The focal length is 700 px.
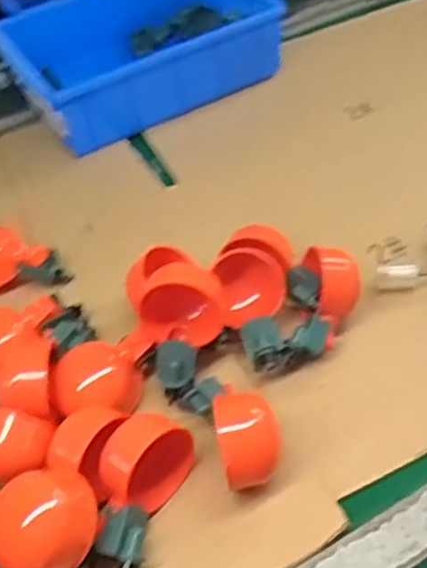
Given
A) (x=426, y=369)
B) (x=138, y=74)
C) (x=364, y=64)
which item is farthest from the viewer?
(x=364, y=64)

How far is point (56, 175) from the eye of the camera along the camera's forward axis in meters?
0.778

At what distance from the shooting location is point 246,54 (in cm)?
78.5

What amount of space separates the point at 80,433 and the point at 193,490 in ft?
0.287

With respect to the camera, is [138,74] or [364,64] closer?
[138,74]

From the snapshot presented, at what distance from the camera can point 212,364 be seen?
1.829 ft

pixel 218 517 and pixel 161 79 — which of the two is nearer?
pixel 218 517

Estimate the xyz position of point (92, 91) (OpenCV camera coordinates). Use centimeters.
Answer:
(-12.7, -20.3, 74.4)

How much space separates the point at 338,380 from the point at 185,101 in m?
0.404

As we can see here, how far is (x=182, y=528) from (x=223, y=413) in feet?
0.277

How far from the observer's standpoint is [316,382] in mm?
542

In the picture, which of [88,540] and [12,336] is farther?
[12,336]

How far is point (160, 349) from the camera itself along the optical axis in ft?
1.753

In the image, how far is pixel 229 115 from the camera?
2.683ft

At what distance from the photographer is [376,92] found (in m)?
0.807

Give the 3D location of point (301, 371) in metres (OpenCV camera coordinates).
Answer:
(0.068, 0.069, 0.547)

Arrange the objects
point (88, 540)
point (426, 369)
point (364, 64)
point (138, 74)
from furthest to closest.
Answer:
1. point (364, 64)
2. point (138, 74)
3. point (426, 369)
4. point (88, 540)

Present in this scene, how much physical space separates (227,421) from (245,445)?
0.063ft

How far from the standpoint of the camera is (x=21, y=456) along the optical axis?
48.3cm

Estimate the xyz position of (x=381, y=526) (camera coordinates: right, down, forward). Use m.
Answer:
(0.108, 0.156, 0.452)

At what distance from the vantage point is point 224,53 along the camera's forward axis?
0.770m

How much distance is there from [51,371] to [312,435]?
19.9 cm

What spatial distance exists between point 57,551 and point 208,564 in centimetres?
9.6
